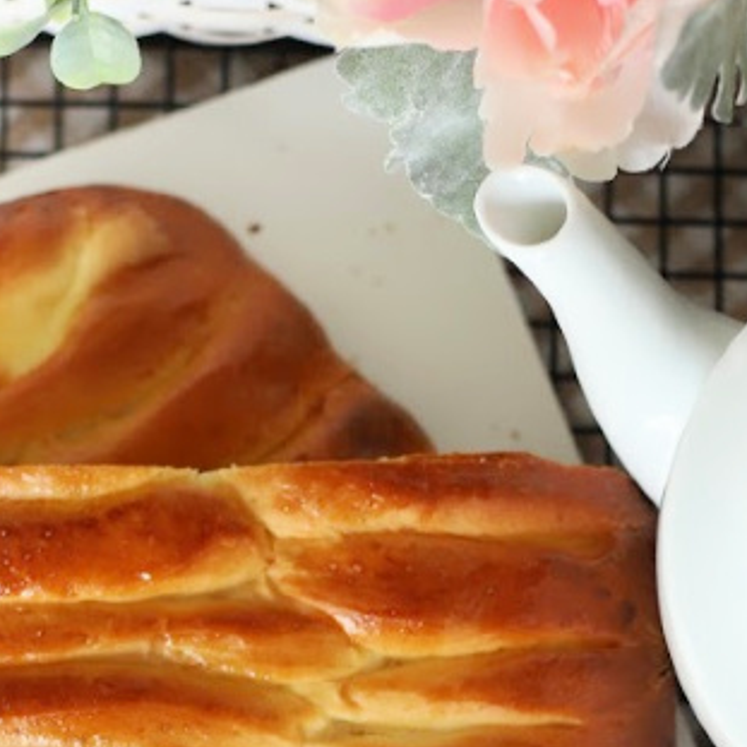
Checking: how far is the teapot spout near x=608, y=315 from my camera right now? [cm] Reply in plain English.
From the viewpoint of this photo, the teapot spout near x=608, y=315 is 64.5 cm away.

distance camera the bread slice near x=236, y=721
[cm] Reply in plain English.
The camera is separated from the bread slice near x=236, y=721 by 72.5 cm.

